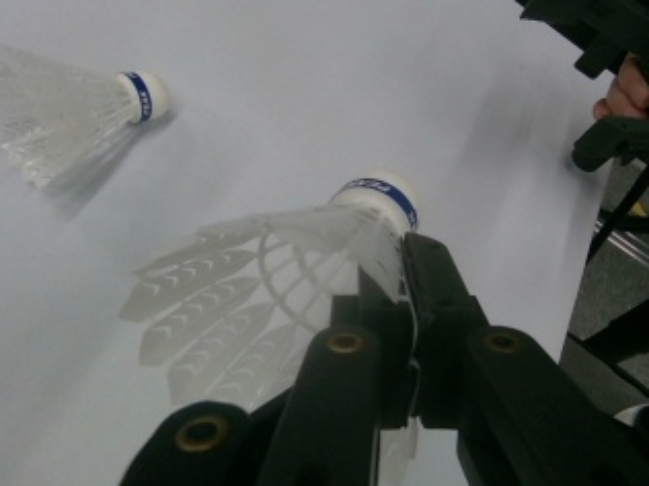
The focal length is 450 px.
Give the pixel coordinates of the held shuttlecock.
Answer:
[270, 269]

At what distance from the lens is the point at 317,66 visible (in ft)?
1.033

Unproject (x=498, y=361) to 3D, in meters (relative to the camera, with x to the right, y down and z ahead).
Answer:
(0.026, 0.018, 0.065)

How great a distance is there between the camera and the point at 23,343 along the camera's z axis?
0.201 metres

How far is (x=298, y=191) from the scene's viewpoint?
270mm

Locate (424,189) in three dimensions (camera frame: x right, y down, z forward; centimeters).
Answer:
(6.8, -3.6, 29.8)

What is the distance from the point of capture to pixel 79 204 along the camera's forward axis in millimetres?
231

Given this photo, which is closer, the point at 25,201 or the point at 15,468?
the point at 15,468

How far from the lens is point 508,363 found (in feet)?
0.210

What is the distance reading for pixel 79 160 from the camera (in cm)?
23.9

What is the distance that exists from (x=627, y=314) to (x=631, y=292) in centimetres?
94.6

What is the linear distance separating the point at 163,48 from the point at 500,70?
0.876ft

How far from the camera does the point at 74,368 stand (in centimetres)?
20.2

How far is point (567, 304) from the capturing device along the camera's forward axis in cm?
29.4

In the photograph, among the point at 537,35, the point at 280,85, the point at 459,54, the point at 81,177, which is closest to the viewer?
the point at 81,177

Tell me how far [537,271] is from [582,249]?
0.052 m

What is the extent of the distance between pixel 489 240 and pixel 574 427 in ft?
0.854

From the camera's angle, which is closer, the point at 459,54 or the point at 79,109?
the point at 79,109
